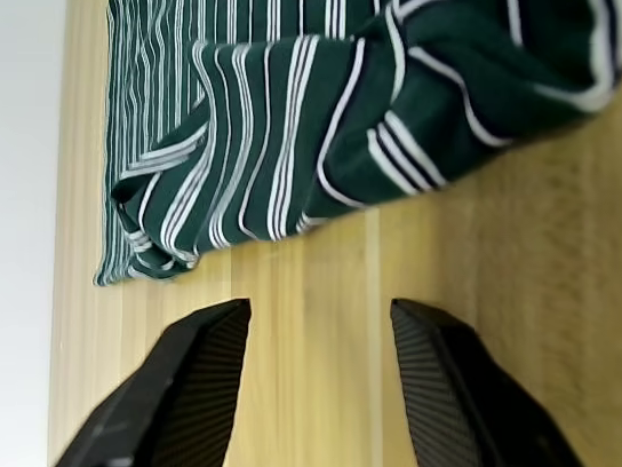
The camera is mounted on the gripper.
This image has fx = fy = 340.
Prompt: Between the cloth at <323, 108> and the surface at <233, 215>, what's the distance?
Response: Approximately 5.8 centimeters

Prompt: Not the pixel distance, the real one: how far is the surface at <261, 183> from the surface at <598, 134>?
Response: Approximately 10.2 centimeters

Prompt: What's the depth of the cloth at <323, 108> in this frame?
Response: Approximately 11.7 centimeters

Prompt: How far from the surface at <357, 85> is the surface at <217, 326>?
Response: Approximately 8.2 centimeters

